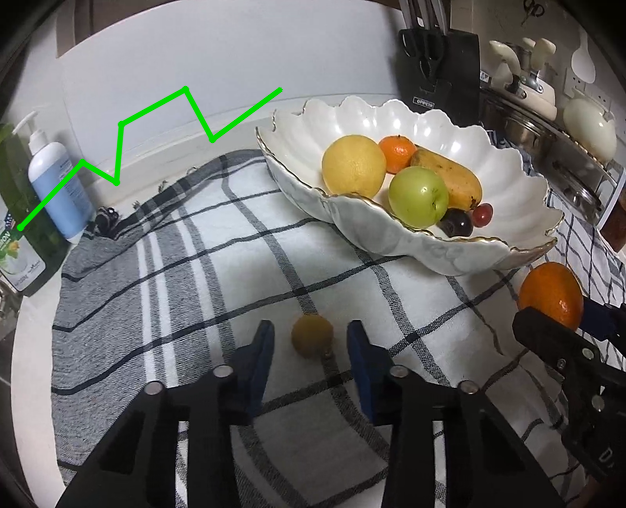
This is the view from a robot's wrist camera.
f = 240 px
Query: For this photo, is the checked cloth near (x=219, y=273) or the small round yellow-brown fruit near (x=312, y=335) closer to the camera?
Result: The small round yellow-brown fruit.
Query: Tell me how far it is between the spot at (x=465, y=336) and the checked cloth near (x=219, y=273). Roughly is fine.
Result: About 0.18 meters.
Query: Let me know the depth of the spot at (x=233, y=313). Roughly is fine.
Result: About 0.15 meters.
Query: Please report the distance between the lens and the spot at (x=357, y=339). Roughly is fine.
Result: About 0.10 meters.
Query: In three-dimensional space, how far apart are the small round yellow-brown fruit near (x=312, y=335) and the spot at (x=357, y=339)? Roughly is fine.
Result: About 0.03 meters.
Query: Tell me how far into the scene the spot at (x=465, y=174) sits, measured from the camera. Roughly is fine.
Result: About 0.18 meters.
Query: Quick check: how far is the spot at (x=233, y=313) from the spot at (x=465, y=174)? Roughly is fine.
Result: About 0.22 meters.
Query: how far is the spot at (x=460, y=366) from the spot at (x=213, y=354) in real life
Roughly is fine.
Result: About 0.15 meters.
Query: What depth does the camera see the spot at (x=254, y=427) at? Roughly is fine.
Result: About 0.10 meters.
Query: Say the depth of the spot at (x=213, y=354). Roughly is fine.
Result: About 0.13 meters.
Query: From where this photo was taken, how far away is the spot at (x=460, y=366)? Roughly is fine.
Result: About 0.12 meters.
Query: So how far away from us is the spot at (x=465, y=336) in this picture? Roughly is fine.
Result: About 0.13 meters.
